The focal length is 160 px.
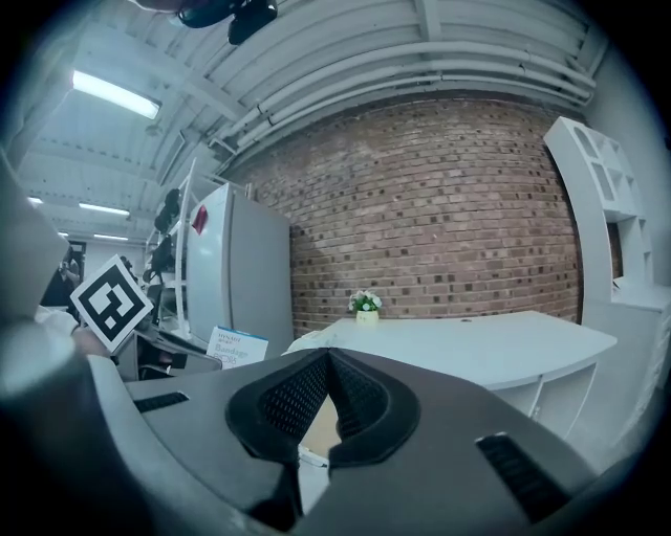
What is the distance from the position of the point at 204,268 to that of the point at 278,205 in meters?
0.783

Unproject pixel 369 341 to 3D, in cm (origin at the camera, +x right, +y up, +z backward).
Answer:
(13.5, -30.1, -59.8)

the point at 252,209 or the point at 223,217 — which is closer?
the point at 223,217

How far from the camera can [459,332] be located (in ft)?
1.794

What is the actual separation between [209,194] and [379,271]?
1.443 m

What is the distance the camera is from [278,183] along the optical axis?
123.8 centimetres

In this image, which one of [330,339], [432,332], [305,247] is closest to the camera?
[330,339]

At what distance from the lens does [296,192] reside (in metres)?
1.162

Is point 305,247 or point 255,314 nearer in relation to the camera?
point 255,314

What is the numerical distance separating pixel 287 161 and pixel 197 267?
1.111 meters

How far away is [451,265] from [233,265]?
3.734 feet

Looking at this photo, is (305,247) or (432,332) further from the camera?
(305,247)

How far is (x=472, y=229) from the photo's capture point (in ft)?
2.363

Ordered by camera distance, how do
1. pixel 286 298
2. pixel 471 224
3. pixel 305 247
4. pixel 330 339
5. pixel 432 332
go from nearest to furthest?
pixel 330 339, pixel 432 332, pixel 471 224, pixel 286 298, pixel 305 247

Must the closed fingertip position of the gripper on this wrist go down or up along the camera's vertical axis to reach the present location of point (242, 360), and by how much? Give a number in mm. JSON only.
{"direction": "down", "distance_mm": 92}

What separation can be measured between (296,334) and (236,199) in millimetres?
990

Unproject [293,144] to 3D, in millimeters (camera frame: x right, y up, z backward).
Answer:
(-393, 1117, -1202)

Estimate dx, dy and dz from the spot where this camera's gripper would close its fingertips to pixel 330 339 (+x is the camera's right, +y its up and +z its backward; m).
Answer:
(-0.013, -0.215, -0.450)

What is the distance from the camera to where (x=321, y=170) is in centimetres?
108.3

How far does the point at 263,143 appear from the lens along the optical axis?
4.427ft

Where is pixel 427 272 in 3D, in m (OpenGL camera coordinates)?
(0.514, -0.030, -0.822)

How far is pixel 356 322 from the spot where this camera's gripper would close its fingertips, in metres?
0.807

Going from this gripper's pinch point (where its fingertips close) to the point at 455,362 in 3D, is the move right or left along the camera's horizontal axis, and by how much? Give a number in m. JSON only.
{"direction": "right", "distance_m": 0.352}

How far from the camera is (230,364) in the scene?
191 mm

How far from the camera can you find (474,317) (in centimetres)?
67.8

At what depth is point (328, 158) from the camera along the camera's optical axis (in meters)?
1.063

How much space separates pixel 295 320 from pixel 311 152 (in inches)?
53.29
